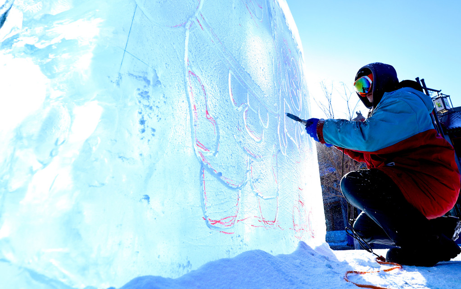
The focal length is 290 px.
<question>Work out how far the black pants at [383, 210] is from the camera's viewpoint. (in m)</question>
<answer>1.37 m</answer>
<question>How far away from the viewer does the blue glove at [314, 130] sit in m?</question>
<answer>1.56 m</answer>
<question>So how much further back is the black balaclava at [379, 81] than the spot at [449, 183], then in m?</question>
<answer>0.28 m</answer>
